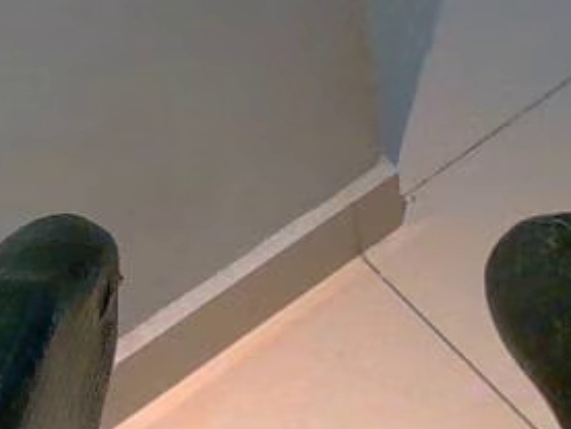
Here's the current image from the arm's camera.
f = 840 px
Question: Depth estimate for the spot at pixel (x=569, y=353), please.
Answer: 0.088 metres

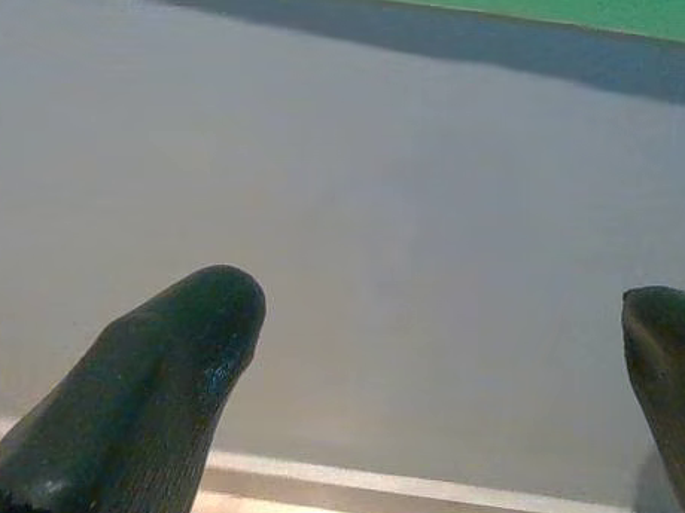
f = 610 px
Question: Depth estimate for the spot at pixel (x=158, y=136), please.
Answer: 0.298 metres

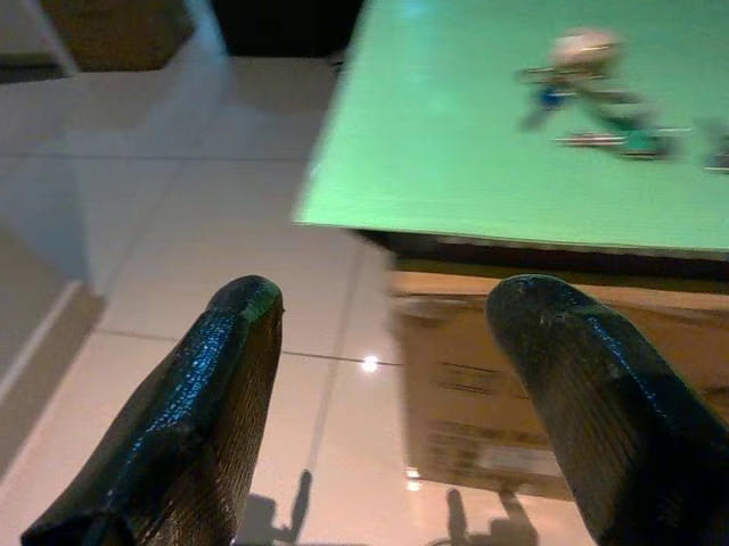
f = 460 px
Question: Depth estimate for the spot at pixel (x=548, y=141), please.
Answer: 0.270 metres

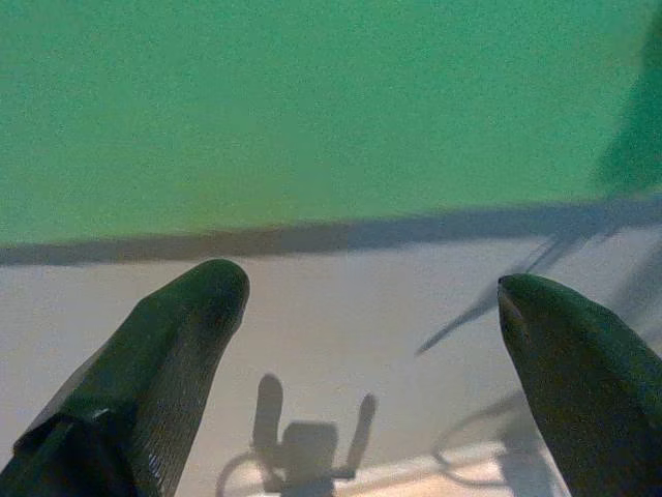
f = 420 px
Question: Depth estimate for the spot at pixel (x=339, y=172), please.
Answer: 0.111 metres

